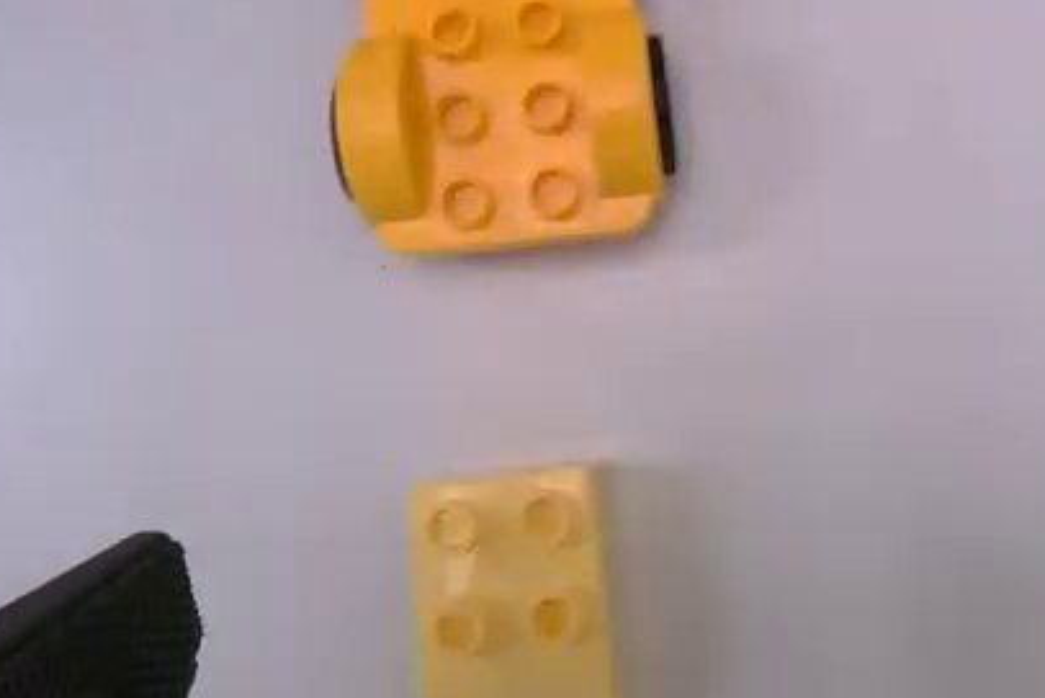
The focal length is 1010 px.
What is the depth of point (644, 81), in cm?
17.6
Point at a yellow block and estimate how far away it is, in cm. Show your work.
Location: (505, 549)
Edges: (418, 615), (605, 596)
Apparent size = √((605 - 418)² + (615 - 596)²) = 188 px
Physical size ≈ 3.2 cm
Distance = focal length × physical size / apparent size = 1010 × 3.2 / 188 = 17.2 cm
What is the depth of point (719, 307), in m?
0.20
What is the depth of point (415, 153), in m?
0.18
